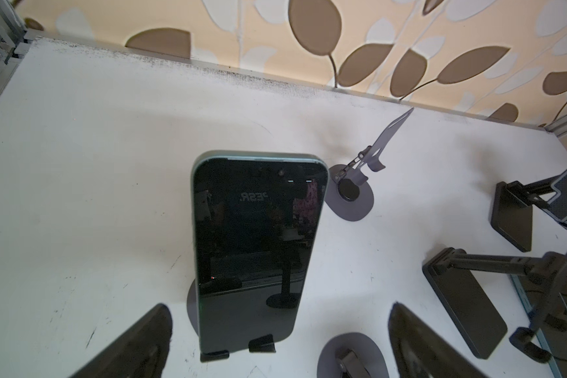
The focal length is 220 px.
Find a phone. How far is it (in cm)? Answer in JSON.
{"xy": [259, 194], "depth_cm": 11.2}
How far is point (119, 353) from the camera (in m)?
0.07
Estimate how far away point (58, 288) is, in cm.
19.6
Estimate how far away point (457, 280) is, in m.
0.30
